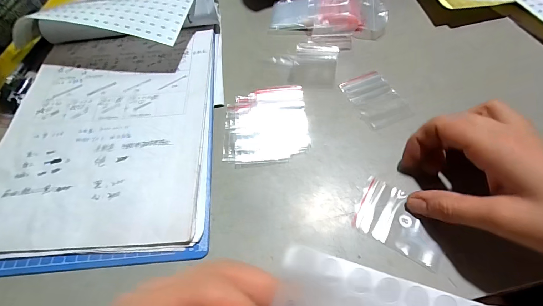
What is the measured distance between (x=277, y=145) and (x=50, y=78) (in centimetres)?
28.4

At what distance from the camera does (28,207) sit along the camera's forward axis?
0.24 meters

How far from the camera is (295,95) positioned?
0.975 ft

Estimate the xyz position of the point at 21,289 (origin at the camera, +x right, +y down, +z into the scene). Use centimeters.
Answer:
(-19.3, 10.5, 21.4)

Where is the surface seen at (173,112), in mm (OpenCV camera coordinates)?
(-103, -42, 291)

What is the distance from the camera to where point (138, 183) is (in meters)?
0.25

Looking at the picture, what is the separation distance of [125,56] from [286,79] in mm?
200

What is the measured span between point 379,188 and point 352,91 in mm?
114

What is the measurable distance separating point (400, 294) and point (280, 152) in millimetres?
171

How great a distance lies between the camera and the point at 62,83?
325mm

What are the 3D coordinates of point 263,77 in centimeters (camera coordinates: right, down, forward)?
(-0.9, -8.7, 32.1)

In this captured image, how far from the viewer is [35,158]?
273 mm

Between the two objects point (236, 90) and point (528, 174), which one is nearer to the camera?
point (528, 174)

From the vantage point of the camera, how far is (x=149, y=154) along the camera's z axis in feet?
0.88

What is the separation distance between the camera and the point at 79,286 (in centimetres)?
21.4

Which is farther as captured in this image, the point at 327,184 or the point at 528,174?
the point at 327,184

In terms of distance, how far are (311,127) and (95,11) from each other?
27.2cm

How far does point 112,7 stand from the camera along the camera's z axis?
0.31 meters

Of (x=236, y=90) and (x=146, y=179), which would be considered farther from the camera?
(x=236, y=90)

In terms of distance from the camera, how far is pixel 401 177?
24.4cm

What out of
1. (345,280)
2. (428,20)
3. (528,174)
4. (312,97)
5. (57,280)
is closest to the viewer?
(345,280)

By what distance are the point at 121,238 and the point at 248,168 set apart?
0.393 ft

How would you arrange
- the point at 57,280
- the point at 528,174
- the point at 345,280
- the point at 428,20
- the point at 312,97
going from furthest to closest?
the point at 428,20 → the point at 312,97 → the point at 57,280 → the point at 528,174 → the point at 345,280
